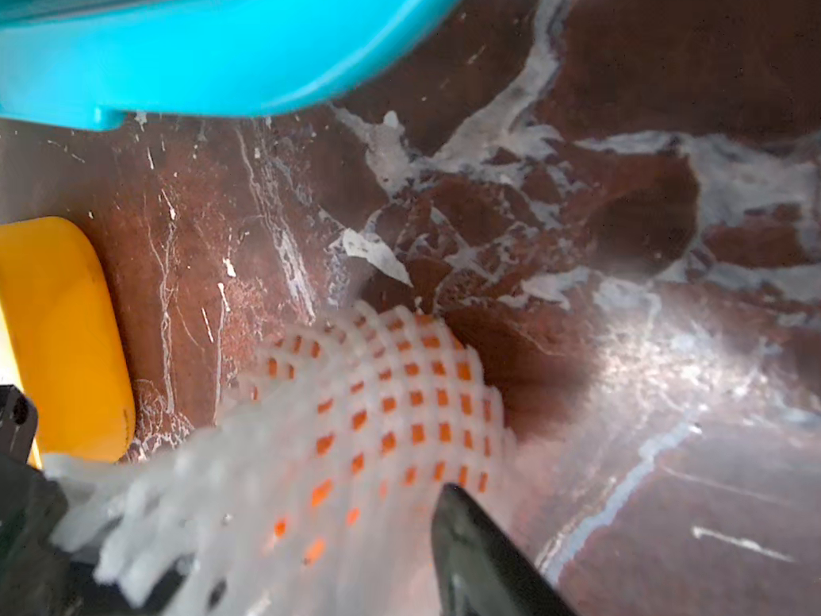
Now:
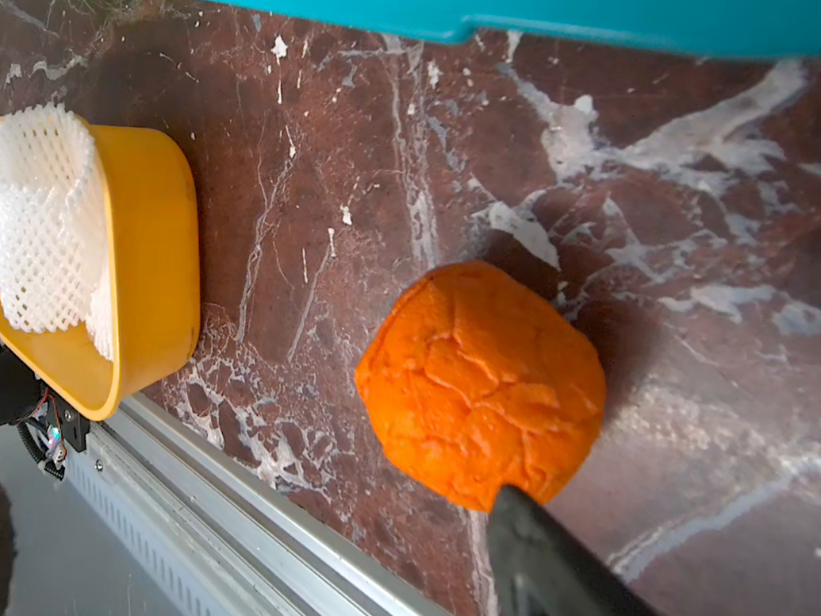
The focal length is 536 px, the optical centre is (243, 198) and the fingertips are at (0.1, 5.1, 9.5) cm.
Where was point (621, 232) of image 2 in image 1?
[451, 238]
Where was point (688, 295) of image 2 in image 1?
[521, 290]
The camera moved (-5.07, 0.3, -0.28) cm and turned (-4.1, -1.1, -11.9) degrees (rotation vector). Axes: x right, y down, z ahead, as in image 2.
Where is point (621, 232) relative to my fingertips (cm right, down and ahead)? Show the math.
In image 1: (451, 238)
Lens distortion: small
Without the rotation = (451, 238) rotated by (4.1, 1.1, 11.9) degrees = (453, 243)
Parallax in x = 453 - 621 = -168 px
Pixels from centre = 453 - 243 = 210 px
Depth = (focal length * move right - pixels from centre * move ahead) / parallax = (536 * (-5.07) - 210 * (-0.28)) / (-168) = (-2717.52 - (-58.8)) / (-168) = -2658.72 / (-168) = 15.8 cm
Right of the camera = (x - centre x) * depth / focal length = (621 - 243) * 15.8 / 536 = 11.1 cm
Down from the camera = (y - centre y) * depth / focal length = (232 - 198) * 15.8 / 536 = 1.0 cm
Offset = (right, down, depth) - fingertips = (11.1, 1.0, 15.8) - (0.1, 5.1, 9.5) = (11.0, -4.1, 6.3) cm
Between the fingers? no
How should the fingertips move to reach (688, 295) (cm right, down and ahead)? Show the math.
In image 1: (521, 290)
Lens distortion: small
Without the rotation = (521, 290) rotated by (4.1, 1.1, 11.9) degrees = (509, 308)
Parallax in x = 509 - 688 = -179 px
Pixels from centre = 509 - 243 = 266 px
Depth = (focal length * move right - pixels from centre * move ahead) / parallax = (536 * (-5.07) - 266 * (-0.28)) / (-179) = (-2717.52 - (-74.48)) / (-179) = -2643.04 / (-179) = 14.8 cm
Right of the camera: about 12.4 cm
Down from the camera: about 2.5 cm
Offset = (right, down, depth) - fingertips = (12.4, 2.5, 14.8) - (0.1, 5.1, 9.5) = (12.3, -2.6, 5.3) cm
Between the fingers? no
